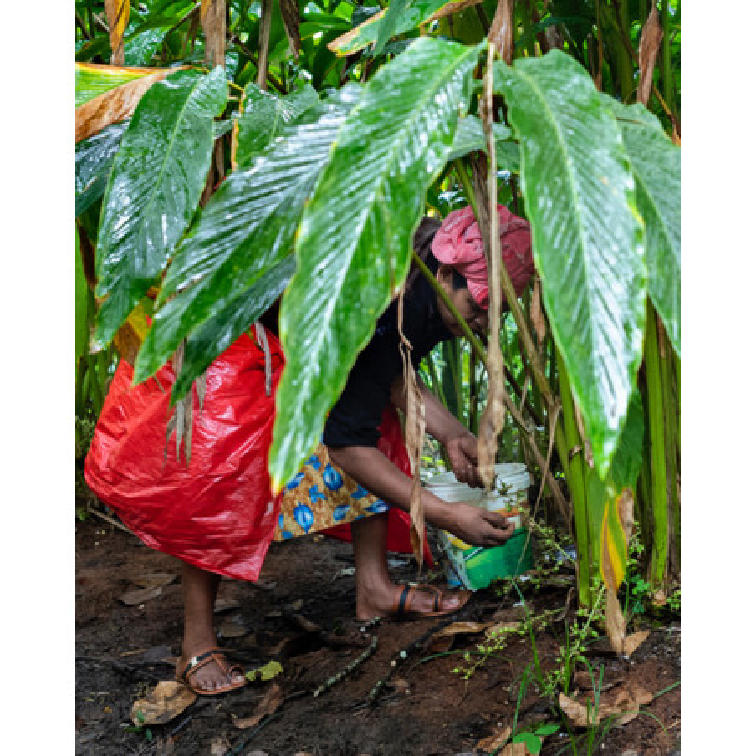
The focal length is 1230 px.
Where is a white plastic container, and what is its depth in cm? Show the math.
Location: (494, 502)
Edge pixels: (475, 589), (495, 465)
Size in the image = sqrt((495 - 475)^2 + (589 - 465)^2) = 126 px
Real size ≈ 30.1 cm
Depth = focal length * real size / size in the image = 1230 * 30.1 / 126 = 293.8 cm
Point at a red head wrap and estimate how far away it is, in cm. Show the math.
Location: (472, 251)
Edge pixels: (434, 238), (532, 263)
Size in the image = sqrt((532 - 434)^2 + (263 - 238)^2) = 101 px
Real size ≈ 20.5 cm
Depth = focal length * real size / size in the image = 1230 * 20.5 / 101 = 249.7 cm
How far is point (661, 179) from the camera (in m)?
1.669
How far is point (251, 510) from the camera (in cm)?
273.9
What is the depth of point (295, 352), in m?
1.577
